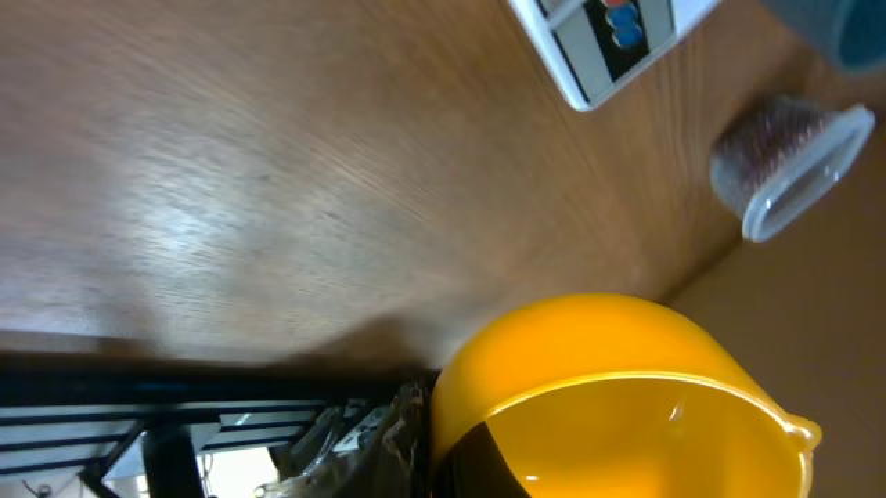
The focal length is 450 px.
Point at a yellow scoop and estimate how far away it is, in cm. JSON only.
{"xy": [626, 412], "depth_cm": 10.9}
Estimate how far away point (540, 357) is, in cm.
7.8
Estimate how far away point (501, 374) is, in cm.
7.8
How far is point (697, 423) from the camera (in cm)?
10.4
